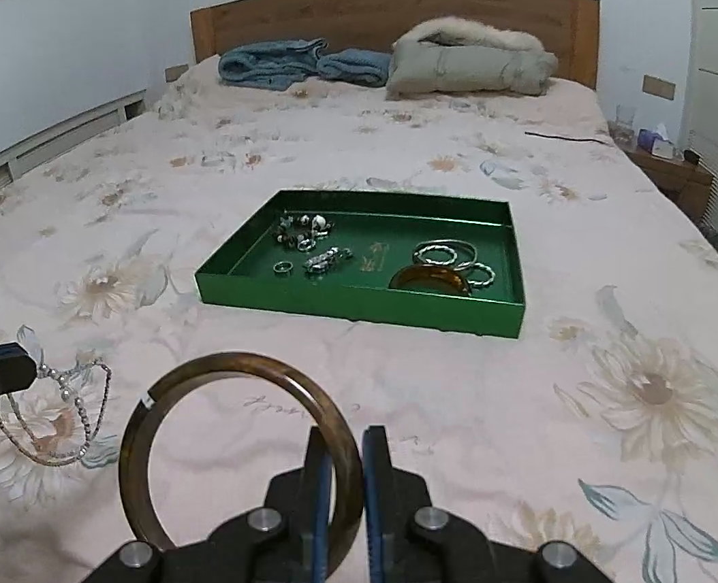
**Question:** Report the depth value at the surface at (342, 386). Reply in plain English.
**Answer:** The surface at (342, 386) sits about 11.6 inches away.

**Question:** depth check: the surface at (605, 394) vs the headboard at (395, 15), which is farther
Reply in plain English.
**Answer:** The more distant is the headboard at (395, 15).

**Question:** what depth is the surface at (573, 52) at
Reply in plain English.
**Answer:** About 52.3 inches from the camera.

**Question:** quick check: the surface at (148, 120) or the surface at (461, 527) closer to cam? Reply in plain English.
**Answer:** It looks like the surface at (461, 527) is nearer.

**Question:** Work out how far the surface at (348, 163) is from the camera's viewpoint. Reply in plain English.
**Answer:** It's roughly 28.2 inches from the lens.

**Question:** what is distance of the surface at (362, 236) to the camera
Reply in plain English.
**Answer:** The surface at (362, 236) sits about 19.2 inches away.

